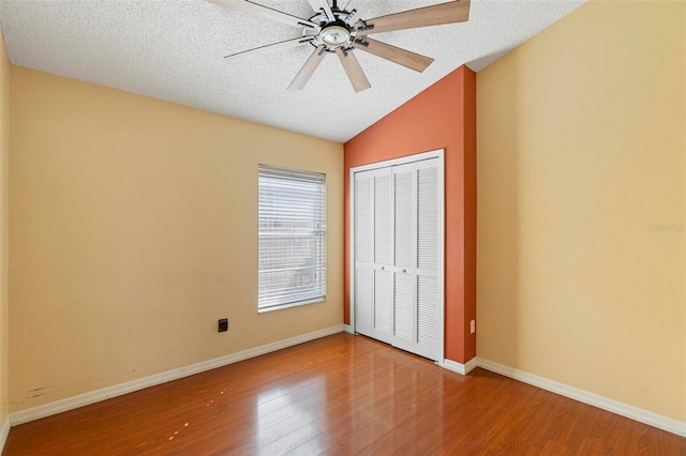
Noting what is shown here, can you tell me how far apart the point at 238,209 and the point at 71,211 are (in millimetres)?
1284

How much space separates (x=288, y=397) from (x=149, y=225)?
181 cm

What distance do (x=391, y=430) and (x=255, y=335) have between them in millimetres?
1742

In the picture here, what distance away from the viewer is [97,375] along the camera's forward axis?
2.50 meters

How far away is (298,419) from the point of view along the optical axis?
90.3 inches

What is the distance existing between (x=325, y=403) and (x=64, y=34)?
3.02 m

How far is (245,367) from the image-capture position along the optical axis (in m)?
3.11

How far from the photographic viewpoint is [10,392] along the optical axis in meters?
2.19

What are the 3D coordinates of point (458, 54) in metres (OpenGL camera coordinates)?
(0.98, 1.48, -2.78)

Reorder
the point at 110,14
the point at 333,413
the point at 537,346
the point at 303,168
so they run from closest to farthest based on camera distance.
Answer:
the point at 110,14 → the point at 333,413 → the point at 537,346 → the point at 303,168

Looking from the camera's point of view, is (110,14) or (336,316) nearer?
(110,14)

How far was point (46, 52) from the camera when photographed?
2.14 meters

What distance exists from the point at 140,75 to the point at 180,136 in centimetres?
56

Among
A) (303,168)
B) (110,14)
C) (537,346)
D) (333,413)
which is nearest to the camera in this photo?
(110,14)

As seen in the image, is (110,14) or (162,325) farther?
(162,325)

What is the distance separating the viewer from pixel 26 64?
2.23m

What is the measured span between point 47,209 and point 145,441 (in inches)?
67.9

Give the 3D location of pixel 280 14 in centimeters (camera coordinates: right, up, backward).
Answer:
(-31, 106, -163)

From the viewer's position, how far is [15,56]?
214cm

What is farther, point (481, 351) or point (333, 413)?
point (481, 351)

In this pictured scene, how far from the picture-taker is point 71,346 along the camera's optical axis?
2400 millimetres

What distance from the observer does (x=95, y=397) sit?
249 centimetres

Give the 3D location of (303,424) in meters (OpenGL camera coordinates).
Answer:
(-0.27, -1.34, -2.23)
